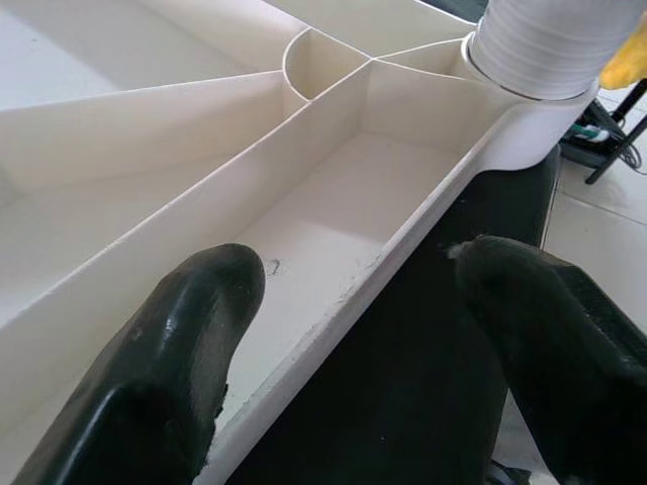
A string stretched from the spot at pixel 614,332 to the spot at pixel 389,157 would measure 7.1 in.
The spot at pixel 389,157 sits 9.0 in from the camera.
From where the picture was taken, the spot at pixel 614,332 is about 2.4 in away.
The z-distance from the camera to the spot at pixel 179,309 is 2.6 in.
By my estimate, the spot at pixel 501,307 is 3.3 in from the camera.
The camera's distance to the spot at pixel 528,251 comes out to 3.2 in.
Taking depth into account, the spot at pixel 481,265 and the spot at pixel 201,329 are 2.4 in apart.
